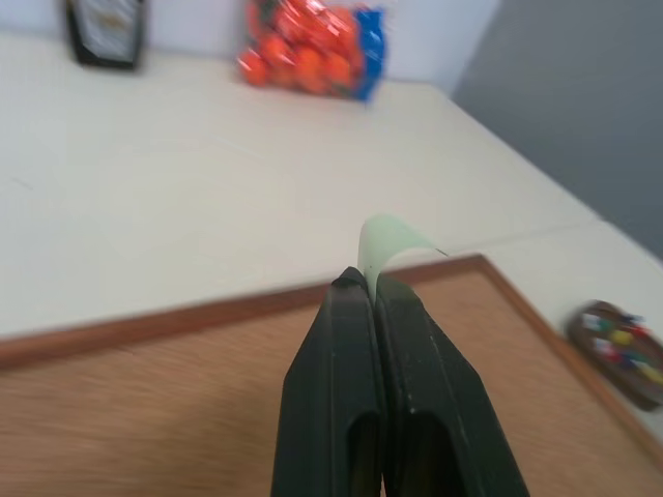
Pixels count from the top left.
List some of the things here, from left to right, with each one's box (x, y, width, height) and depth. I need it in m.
- framed cork board: [0, 256, 663, 241]; 0.196 m
- black bottle: [65, 0, 81, 70]; 0.414 m
- bag of red tomatoes: [238, 0, 147, 101]; 0.520 m
- wooden bowl: [567, 301, 96, 110]; 0.304 m
- colorful push pin: [582, 313, 20, 18]; 0.347 m
- colorful push pin: [610, 329, 23, 17]; 0.342 m
- colorful push pin: [619, 352, 17, 18]; 0.323 m
- colorful push pin: [621, 314, 20, 12]; 0.365 m
- colorful push pin: [631, 325, 19, 13]; 0.356 m
- colorful push pin: [636, 361, 27, 24]; 0.320 m

